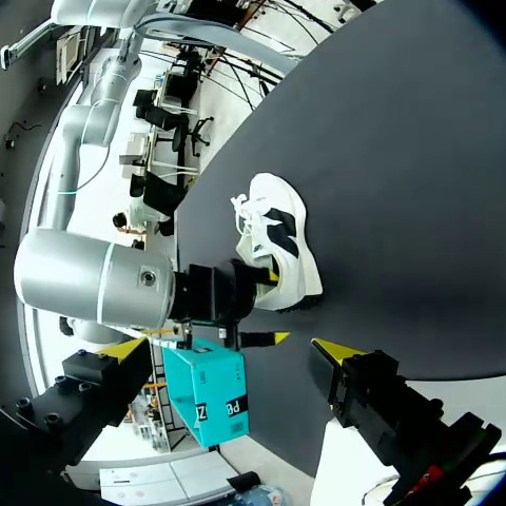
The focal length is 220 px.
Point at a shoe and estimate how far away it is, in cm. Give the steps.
Pixel: (271, 216)
Opposite edges: (236, 250), (305, 235)
Apparent size = sqrt((305 - 236)^2 + (250 - 235)^2) = 71 px
Physical size ≈ 13.3 cm
Depth = focal length * physical size / apparent size = 220 * 13.3 / 71 = 41.2 cm
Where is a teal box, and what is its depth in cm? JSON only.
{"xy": [206, 374], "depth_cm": 52.6}
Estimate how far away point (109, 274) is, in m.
0.200
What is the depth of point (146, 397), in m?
2.589
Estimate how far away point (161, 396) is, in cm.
306.5
